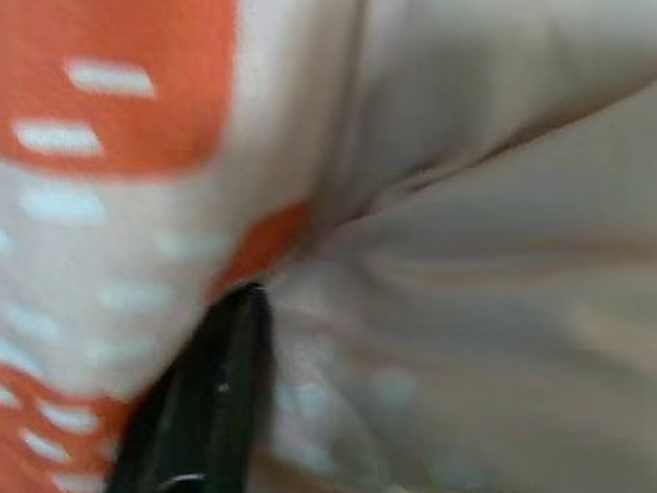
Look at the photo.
closer one (point <53, 161>, point <424, 159>): point <53, 161>
sensor-to-point <224, 446> distance (centimeters): 7.3
point <454, 113> depth value (centimeters): 7.9
point <111, 275> distance to camera (centimeters): 6.3
